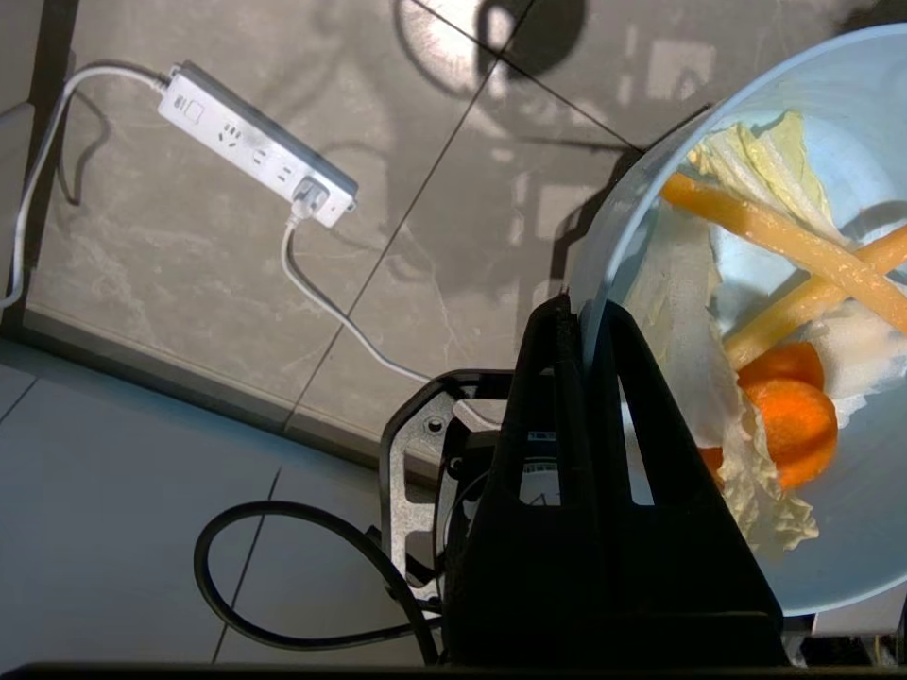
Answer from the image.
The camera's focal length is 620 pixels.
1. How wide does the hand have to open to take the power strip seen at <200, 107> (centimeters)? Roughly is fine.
Around 6 centimeters.
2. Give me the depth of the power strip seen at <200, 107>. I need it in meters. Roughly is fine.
Around 0.63 meters.
